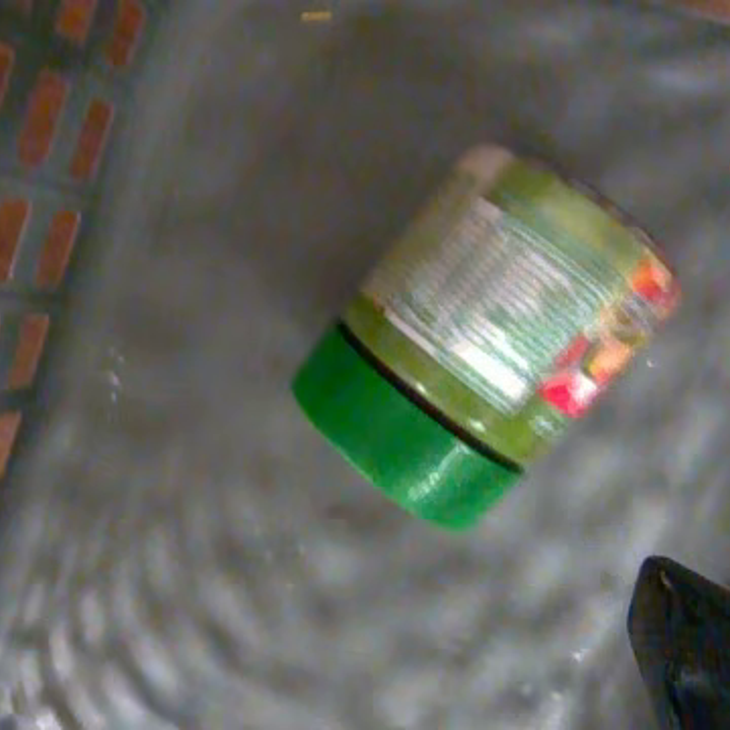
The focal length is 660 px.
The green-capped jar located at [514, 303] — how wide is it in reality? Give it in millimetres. Around 84 mm, I'd say.
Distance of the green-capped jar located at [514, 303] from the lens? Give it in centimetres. 14.8 cm or so.
